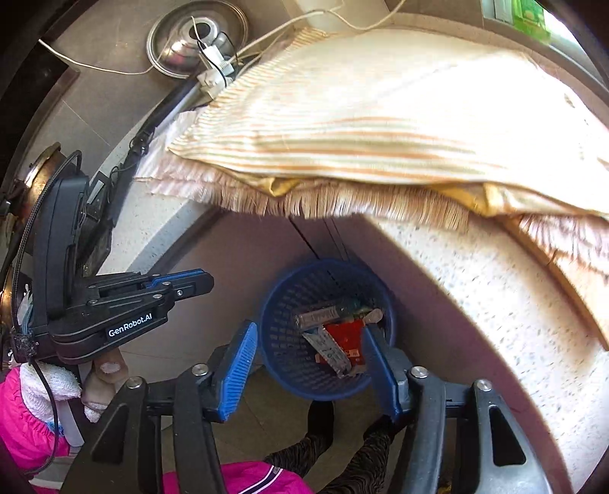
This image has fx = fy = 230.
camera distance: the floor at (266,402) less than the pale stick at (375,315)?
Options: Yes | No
No
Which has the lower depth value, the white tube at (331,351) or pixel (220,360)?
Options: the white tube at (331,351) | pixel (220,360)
pixel (220,360)
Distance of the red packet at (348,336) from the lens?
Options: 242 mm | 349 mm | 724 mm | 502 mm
502 mm
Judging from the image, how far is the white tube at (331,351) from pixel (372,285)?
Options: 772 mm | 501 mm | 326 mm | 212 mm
212 mm
